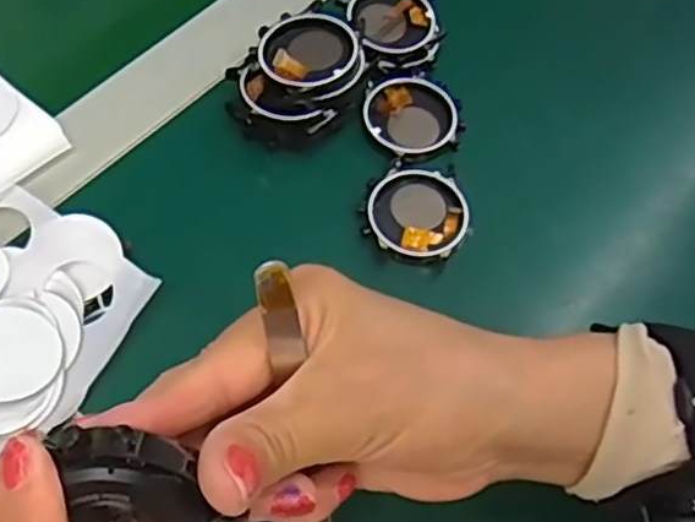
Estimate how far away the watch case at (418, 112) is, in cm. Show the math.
Endpoints: (361, 119), (461, 120)
Physical span ≈ 4.8 cm
Span in pixels = √((461 − 361)² + (120 − 119)²) = 100 px
Focal length ≈ 790 px
Depth = focal length × physical span ÷ span in pixels = 790 × 4.8 ÷ 100 = 37.9 cm
